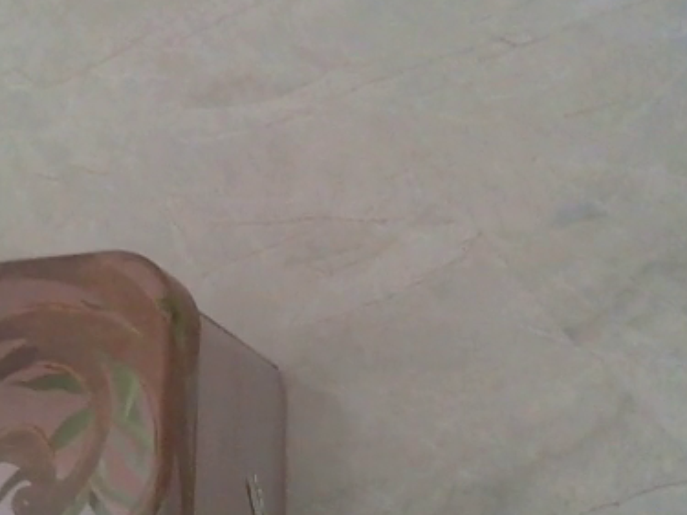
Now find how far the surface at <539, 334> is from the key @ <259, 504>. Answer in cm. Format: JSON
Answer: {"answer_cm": 8.8}
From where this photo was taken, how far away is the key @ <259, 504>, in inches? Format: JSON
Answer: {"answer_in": 6.6}
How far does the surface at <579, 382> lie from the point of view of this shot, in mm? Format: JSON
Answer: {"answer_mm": 193}
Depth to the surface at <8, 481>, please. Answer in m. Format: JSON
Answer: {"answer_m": 0.124}
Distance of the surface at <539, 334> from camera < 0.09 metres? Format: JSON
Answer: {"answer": false}
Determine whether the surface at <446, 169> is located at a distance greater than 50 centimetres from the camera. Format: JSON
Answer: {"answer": false}
